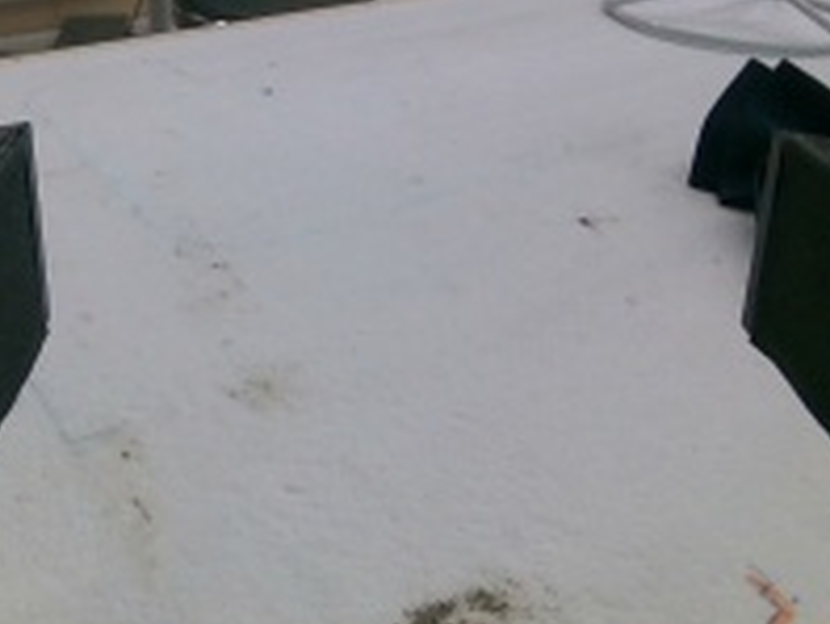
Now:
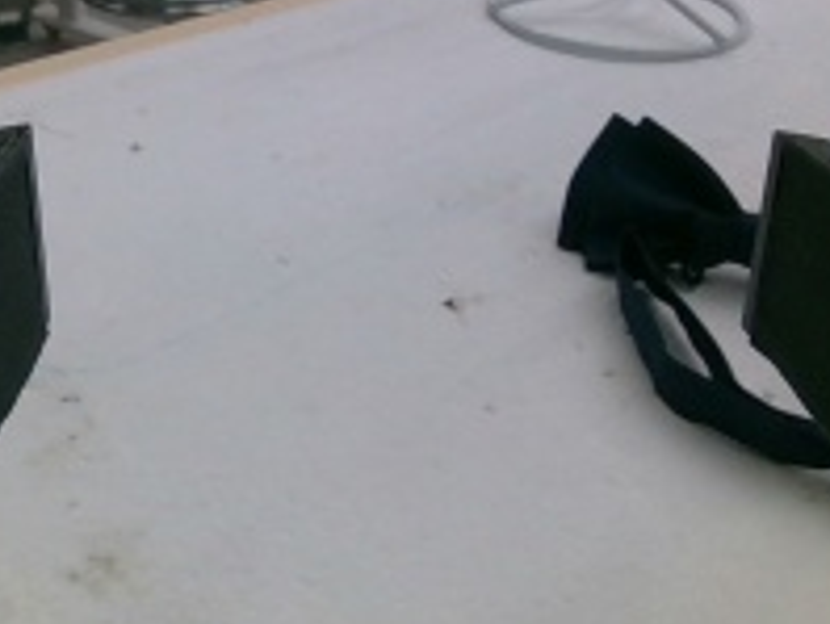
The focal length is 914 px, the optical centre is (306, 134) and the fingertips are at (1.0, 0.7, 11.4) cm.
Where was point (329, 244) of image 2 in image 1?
[460, 171]
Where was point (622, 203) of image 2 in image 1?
[760, 139]
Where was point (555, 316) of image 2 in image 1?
[691, 237]
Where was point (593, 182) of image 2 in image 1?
[728, 122]
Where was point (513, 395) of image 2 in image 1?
[651, 293]
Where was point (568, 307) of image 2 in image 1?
[703, 232]
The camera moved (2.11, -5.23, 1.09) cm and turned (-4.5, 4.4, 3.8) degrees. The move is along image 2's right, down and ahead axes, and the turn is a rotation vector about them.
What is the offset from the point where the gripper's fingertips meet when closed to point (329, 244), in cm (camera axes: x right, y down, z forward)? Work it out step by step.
In image 1: (460, 171)
Lens distortion: small
Corrected for the turn = (460, 171) rotated by (4.5, -4.4, -3.8) degrees = (388, 91)
Parallax in y = 91 - 244 = -153 px
Pixels from centre = 91 - 134 = -43 px
Depth = (focal length · move down - pixels from centre · move ahead) / parallax = (914 · (-5.23) - (-43) · 1.09) / (-153) = (-4780.22 - (-46.87)) / (-153) = -4733.35 / (-153) = 30.9 cm
Right of the camera = (x - centre x) · depth / focal length = (329 - 306) · 30.9 / 914 = 0.8 cm
Down from the camera = (y - centre y) · depth / focal length = (244 - 134) · 30.9 / 914 = 3.7 cm
From the fingertips = (right, down, depth) - fingertips = (0.8, 3.7, 30.9) - (1.0, 0.7, 11.4) = (-0.2, 3.0, 19.5) cm
If I closed now, would that point be between the fingertips? no
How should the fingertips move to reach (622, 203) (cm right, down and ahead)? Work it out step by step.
In image 1: (760, 139)
Lens distortion: small
Corrected for the turn = (760, 139) rotated by (4.5, -4.4, -3.8) degrees = (674, 41)
Parallax in y = 41 - 203 = -162 px
Pixels from centre = 41 - 134 = -93 px
Depth = (focal length · move down - pixels from centre · move ahead) / parallax = (914 · (-5.23) - (-93) · 1.09) / (-162) = (-4780.22 - (-101.37)) / (-162) = -4678.85 / (-162) = 28.9 cm
Right of the camera = (x - centre x) · depth / focal length = (622 - 306) · 28.9 / 914 = 10.0 cm
Down from the camera = (y - centre y) · depth / focal length = (203 - 134) · 28.9 / 914 = 2.2 cm
From the fingertips = (right, down, depth) - fingertips = (10.0, 2.2, 28.9) - (1.0, 0.7, 11.4) = (9.0, 1.5, 17.5) cm
If I closed now, would that point be between the fingertips? no
